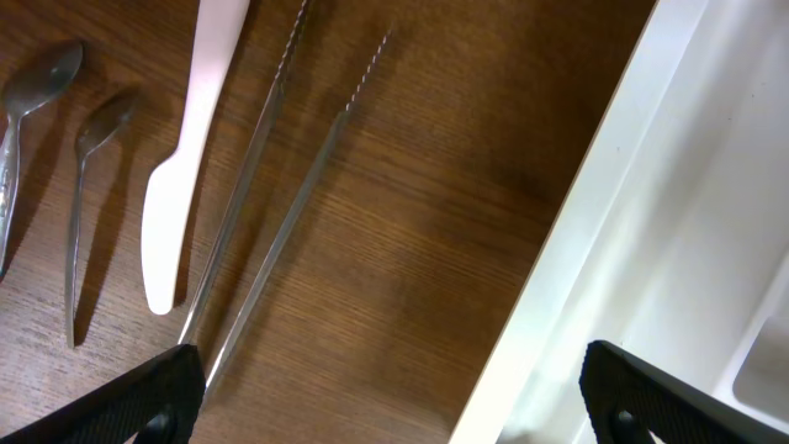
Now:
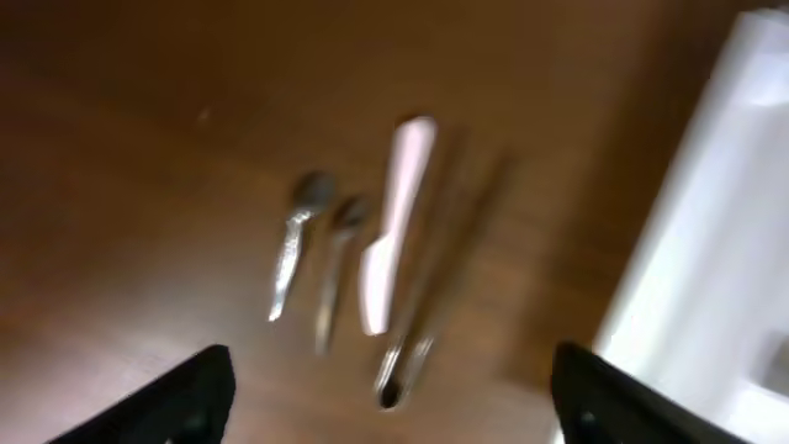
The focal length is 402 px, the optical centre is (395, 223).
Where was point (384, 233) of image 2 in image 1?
[175, 149]
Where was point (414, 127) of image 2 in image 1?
out of view
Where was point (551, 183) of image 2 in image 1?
[443, 80]
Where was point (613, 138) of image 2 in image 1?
[537, 16]
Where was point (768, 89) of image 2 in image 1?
out of view
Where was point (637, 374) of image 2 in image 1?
[563, 382]
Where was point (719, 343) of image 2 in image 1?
[678, 336]
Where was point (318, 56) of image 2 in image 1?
out of view
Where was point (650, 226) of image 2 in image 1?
[587, 156]
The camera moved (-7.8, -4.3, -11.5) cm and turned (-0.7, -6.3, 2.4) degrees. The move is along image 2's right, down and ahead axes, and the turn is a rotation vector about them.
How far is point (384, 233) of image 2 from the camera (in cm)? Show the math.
Same point in image 1: (175, 149)
Lens distortion: small
Corrected for the turn = (175, 149) rotated by (0.7, 6.3, -2.4) degrees = (226, 156)
Shift in x = 226 − 384 = -158 px
Pixels from centre = 226 − 395 = -169 px
Depth = (focal length × move right − pixels from centre × move ahead) / shift = (402 × (-7.8) − (-169) × (-11.5)) / (-158) = (-3135.6 − 1943.5) / (-158) = -5079.1 / (-158) = 32.1 cm
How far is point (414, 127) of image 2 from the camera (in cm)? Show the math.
Same point in image 1: out of view, so can't triangulate
Depth by eye ≈ 30.9 cm
